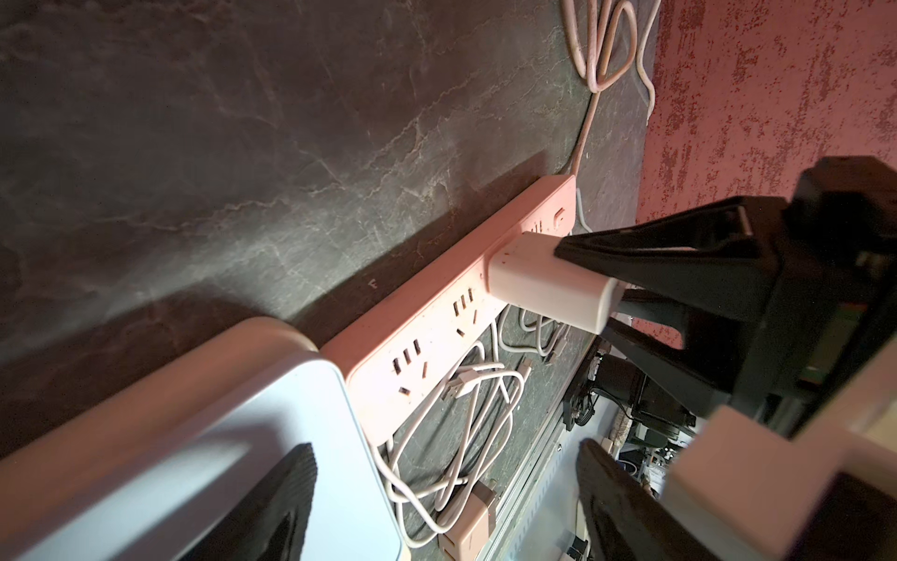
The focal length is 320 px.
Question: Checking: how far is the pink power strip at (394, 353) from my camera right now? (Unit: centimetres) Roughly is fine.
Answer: 13

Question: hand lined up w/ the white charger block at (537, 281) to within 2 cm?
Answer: No

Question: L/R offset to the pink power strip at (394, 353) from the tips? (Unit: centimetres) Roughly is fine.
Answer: left by 2

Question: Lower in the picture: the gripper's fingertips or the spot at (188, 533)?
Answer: The spot at (188, 533)

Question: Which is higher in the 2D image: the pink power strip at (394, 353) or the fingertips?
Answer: The pink power strip at (394, 353)

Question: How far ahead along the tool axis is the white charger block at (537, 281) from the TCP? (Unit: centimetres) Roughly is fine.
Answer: 7

